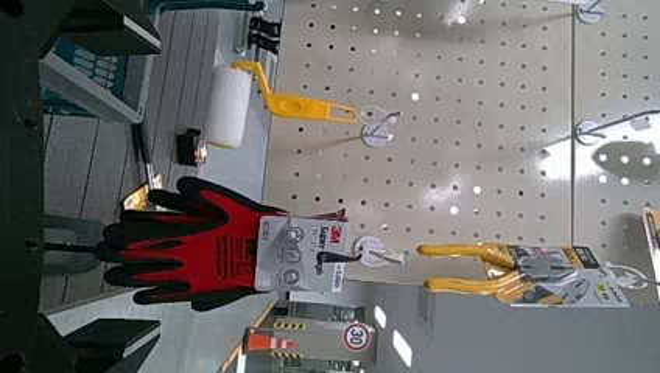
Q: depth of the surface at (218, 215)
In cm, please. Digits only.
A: 31
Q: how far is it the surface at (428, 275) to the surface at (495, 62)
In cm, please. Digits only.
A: 30
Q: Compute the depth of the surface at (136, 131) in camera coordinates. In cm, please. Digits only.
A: 60
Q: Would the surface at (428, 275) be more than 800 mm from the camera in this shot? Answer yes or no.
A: no
